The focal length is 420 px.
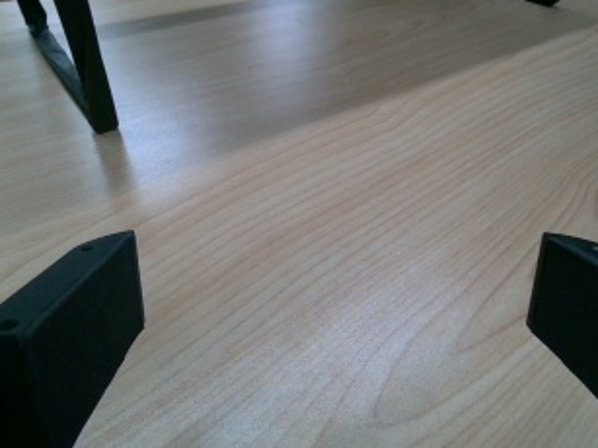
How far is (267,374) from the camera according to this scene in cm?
16.1

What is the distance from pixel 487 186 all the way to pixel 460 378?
12.9cm

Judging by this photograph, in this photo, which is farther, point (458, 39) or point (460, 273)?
point (458, 39)

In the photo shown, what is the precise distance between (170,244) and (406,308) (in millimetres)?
116

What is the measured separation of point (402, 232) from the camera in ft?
0.720

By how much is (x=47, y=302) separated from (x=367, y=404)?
122 millimetres

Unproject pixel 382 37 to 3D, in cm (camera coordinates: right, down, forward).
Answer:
(8.2, -18.3, 41.3)

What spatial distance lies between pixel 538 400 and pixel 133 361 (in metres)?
0.153

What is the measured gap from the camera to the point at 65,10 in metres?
0.237

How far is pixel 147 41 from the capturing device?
0.390m

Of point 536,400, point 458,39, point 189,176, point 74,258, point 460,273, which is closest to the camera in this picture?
point 74,258

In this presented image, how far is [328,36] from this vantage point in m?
0.414

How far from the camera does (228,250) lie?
0.677 ft

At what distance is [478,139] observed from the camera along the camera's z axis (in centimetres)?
28.6

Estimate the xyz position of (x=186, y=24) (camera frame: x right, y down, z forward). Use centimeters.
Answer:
(-11.5, -20.4, 42.6)

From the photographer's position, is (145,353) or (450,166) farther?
(450,166)

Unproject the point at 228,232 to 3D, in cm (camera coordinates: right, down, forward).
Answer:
(-3.6, 0.4, 21.5)

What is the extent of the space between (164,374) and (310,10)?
431mm

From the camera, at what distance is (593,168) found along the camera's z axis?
266 millimetres

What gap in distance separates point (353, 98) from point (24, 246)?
237mm

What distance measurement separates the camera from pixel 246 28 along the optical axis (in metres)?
0.422

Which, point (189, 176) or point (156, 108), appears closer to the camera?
point (189, 176)

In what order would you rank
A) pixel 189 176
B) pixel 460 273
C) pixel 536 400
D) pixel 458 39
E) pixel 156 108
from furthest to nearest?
pixel 458 39
pixel 156 108
pixel 189 176
pixel 460 273
pixel 536 400
